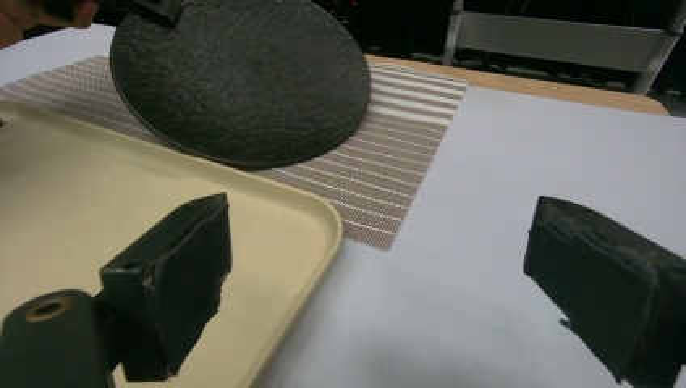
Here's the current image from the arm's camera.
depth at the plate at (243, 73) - 30.7 centimetres
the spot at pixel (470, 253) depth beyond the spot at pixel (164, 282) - 13.3 centimetres
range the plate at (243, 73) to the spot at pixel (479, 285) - 25.3 centimetres
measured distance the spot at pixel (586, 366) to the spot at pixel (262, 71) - 30.1 centimetres
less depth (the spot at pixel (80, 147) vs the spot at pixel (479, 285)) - the spot at pixel (479, 285)
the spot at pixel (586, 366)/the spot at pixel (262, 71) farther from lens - the spot at pixel (262, 71)
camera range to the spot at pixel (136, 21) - 30.3 centimetres
